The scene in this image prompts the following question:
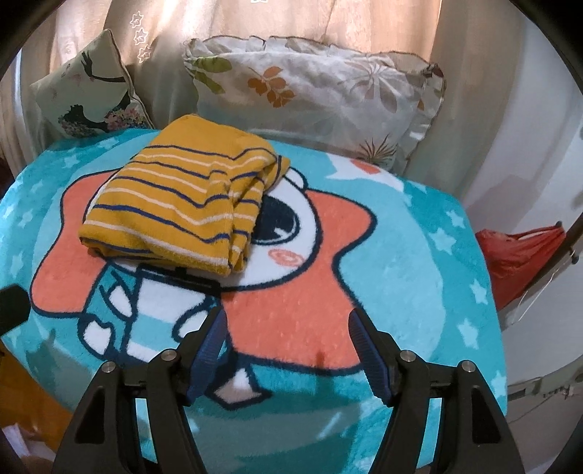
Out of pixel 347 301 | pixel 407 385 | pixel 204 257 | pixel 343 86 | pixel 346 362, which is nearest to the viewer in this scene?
pixel 407 385

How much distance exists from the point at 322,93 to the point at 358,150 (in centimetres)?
13.6

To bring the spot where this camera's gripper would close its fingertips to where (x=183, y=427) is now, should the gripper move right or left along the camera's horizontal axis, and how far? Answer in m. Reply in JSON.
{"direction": "left", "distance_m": 0.030}

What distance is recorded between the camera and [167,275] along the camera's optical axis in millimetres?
208

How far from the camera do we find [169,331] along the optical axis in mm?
176

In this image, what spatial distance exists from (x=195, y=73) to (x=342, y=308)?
453mm

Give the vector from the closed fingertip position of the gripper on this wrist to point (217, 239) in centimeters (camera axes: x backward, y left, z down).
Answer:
(-4.2, 5.7, -4.5)

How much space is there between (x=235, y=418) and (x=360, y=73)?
0.483 meters

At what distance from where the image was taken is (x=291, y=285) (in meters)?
0.227

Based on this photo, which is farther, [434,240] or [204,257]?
[434,240]

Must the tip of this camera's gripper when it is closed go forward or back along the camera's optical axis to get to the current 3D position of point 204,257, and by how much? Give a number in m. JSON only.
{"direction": "forward", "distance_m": 0.035}

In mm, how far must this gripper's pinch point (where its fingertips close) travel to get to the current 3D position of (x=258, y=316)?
82

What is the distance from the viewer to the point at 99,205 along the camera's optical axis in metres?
0.183

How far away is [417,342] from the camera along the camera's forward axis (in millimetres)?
202

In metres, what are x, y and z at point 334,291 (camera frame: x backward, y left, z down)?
(-0.231, -0.049, 0.043)

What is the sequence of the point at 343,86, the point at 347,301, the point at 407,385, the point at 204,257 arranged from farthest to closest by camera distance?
the point at 343,86 > the point at 347,301 > the point at 204,257 > the point at 407,385

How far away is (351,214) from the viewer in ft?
1.001

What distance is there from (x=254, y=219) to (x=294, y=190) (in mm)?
120

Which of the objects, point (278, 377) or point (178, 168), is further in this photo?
point (178, 168)

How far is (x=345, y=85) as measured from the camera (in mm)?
290

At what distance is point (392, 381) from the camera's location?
2.45 inches

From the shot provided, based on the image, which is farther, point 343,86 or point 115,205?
point 343,86

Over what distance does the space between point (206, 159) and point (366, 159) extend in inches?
12.55

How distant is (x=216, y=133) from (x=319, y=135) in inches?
7.38

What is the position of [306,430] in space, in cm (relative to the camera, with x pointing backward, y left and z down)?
(-14.4, -1.6, 15.2)

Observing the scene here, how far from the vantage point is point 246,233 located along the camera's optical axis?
0.682 ft

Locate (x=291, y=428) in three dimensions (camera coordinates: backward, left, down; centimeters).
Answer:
(-14.4, -0.3, 14.9)
